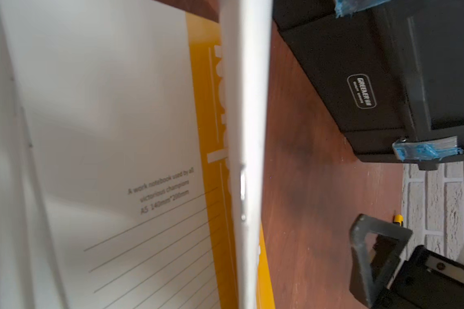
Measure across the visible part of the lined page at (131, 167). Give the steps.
Physical size ≈ 8.4 cm
Edges: (39, 188), (199, 152)
Size in pixels = √((199 - 39)² + (188 - 152)²) = 164 px
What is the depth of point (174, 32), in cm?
16.1
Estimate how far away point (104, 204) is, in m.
0.126
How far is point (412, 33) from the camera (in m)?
0.226
